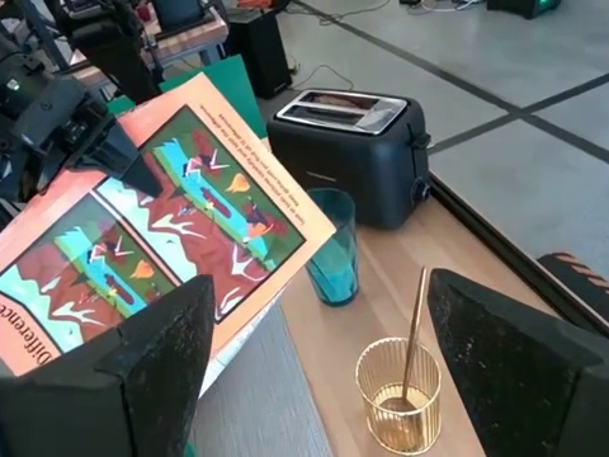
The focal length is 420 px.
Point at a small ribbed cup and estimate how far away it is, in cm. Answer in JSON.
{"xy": [406, 430], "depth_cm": 41.4}
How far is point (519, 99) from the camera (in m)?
2.309
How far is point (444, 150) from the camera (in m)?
2.141
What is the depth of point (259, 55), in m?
2.946
